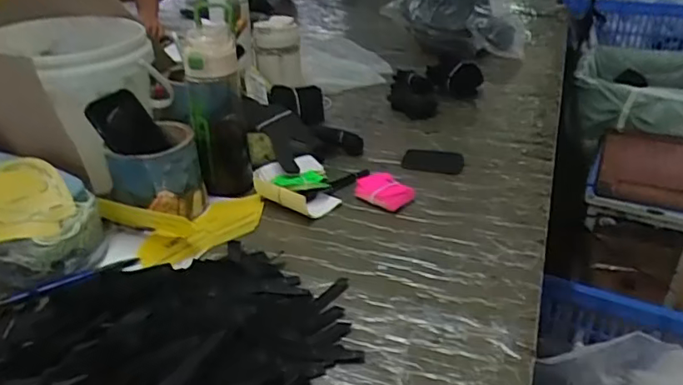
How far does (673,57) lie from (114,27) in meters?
1.622

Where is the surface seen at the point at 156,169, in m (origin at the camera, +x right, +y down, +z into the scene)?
(-0.214, -0.026, 0.656)

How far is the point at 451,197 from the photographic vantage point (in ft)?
2.491

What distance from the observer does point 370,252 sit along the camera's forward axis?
25.64 inches

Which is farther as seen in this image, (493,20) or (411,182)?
(493,20)

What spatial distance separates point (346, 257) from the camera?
642mm

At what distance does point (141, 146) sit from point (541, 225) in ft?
1.803

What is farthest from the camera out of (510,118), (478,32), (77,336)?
(478,32)

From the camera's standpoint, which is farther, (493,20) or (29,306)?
(493,20)

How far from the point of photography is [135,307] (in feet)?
1.728

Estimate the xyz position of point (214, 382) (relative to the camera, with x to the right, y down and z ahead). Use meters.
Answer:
(-0.103, 0.154, 0.461)

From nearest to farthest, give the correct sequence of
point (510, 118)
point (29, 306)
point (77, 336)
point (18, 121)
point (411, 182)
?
point (77, 336) → point (29, 306) → point (18, 121) → point (411, 182) → point (510, 118)

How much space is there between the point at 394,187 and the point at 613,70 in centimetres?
116.4

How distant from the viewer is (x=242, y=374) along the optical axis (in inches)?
18.59

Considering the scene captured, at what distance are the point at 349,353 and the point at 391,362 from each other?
0.039 meters

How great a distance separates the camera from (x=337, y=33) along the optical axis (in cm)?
143.0

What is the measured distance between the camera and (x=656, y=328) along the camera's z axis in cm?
83.1

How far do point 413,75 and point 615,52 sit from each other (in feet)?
2.814

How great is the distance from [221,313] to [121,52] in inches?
14.48

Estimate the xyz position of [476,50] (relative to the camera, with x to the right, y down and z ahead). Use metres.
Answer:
(0.306, -0.321, 1.283)

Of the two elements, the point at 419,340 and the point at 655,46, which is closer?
the point at 419,340

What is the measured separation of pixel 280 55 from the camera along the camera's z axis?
0.970 meters

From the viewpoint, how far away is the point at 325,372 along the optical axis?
49.7cm
